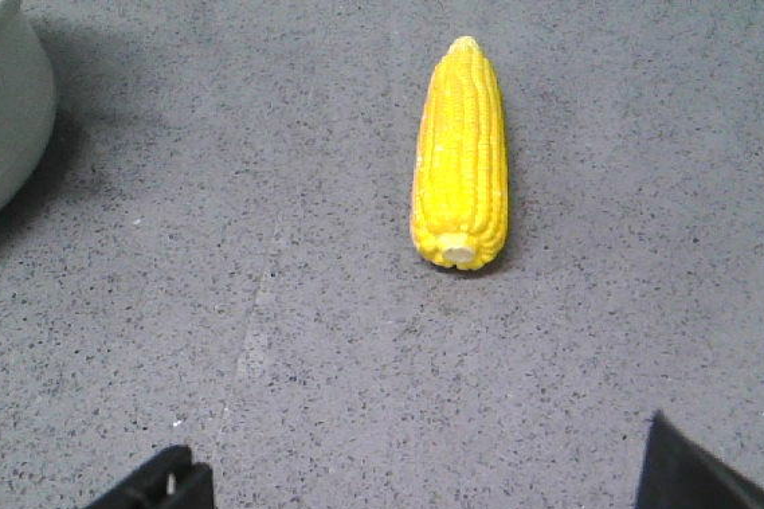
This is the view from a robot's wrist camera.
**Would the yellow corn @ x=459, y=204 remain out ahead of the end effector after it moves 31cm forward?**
no

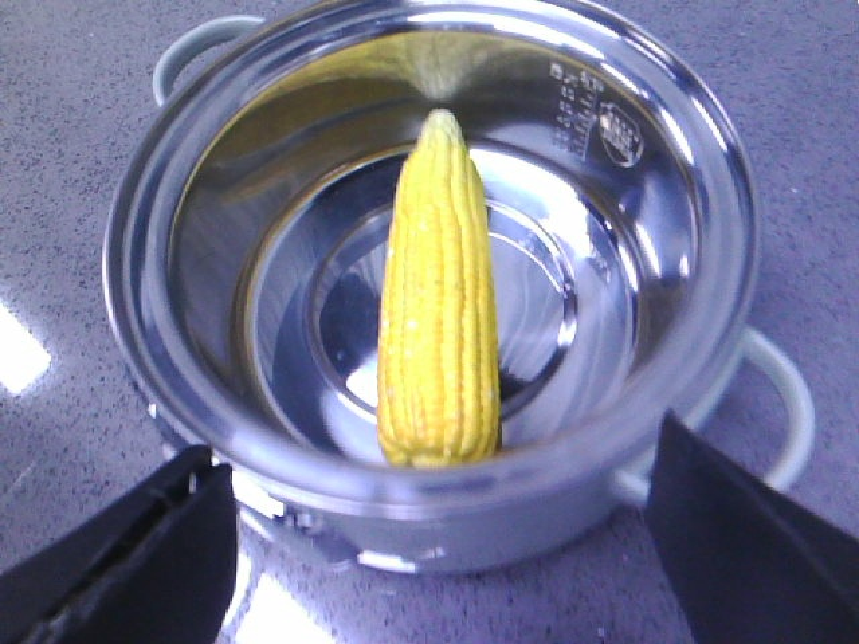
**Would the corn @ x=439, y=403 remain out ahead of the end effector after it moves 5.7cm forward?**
yes

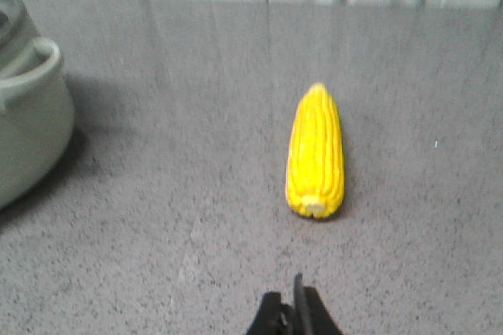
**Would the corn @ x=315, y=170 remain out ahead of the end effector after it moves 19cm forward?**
yes

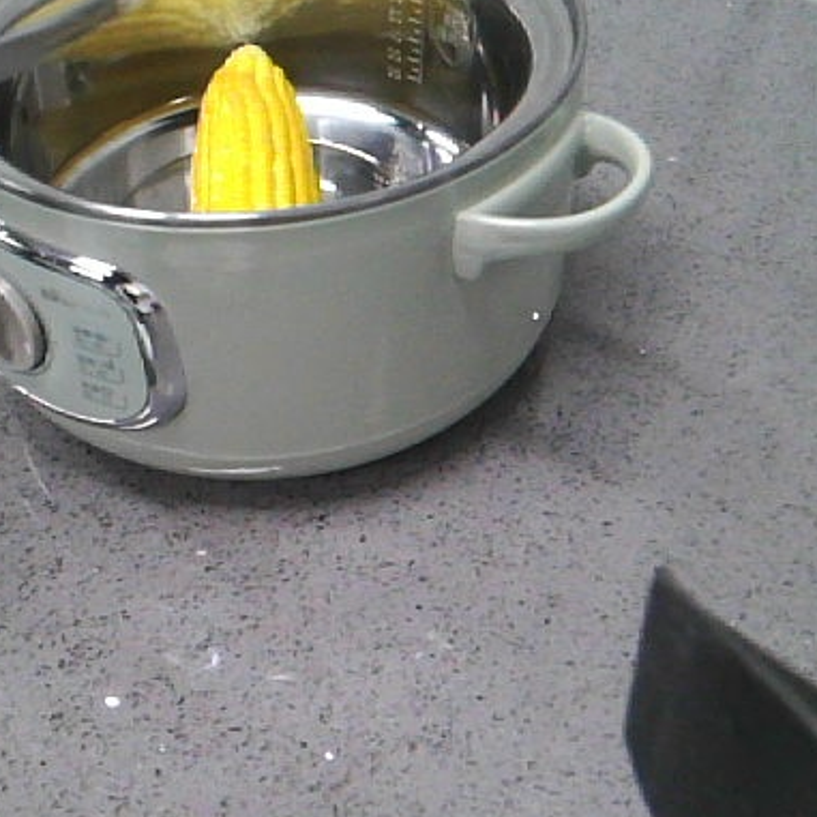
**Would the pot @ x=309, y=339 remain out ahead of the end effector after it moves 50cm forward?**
no

